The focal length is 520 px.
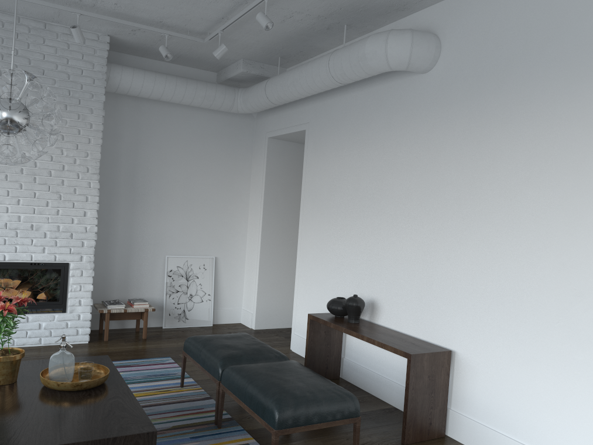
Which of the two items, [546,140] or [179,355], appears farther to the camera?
[179,355]

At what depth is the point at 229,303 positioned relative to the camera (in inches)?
269

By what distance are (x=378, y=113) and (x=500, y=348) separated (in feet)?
7.41

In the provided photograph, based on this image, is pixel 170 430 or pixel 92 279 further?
pixel 92 279

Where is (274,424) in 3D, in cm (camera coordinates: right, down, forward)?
(-12, 111, 285)

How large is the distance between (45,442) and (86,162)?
3.56 meters

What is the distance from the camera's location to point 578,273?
2.96 metres

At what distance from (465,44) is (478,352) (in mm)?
2193

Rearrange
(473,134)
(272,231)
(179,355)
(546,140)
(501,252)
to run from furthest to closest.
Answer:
(272,231)
(179,355)
(473,134)
(501,252)
(546,140)

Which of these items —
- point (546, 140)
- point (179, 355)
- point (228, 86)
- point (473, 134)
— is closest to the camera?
point (546, 140)

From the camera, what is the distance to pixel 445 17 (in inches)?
156

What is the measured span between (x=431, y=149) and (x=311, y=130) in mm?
1877

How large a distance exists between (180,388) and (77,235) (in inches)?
82.0

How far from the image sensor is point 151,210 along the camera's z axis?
247 inches

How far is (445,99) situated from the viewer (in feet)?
12.9

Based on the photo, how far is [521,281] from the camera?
3.27 meters

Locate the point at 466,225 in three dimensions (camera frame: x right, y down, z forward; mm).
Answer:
(1207, 19, 3680)

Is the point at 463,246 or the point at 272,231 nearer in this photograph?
the point at 463,246

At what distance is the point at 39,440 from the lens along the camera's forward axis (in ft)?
7.71

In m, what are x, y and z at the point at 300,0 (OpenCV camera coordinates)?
(0.03, -1.79, 4.19)

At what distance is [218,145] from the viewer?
6.66 metres

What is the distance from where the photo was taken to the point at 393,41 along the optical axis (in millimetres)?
3950

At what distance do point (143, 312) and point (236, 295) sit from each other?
1.38 metres
